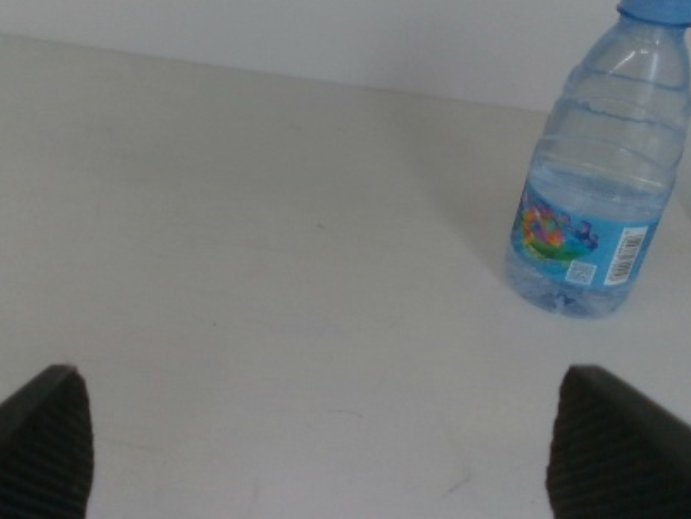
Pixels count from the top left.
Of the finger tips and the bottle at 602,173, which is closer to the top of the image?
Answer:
the bottle at 602,173
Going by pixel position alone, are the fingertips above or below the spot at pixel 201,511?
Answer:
above
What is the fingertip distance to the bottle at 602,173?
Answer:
approx 28.3 cm
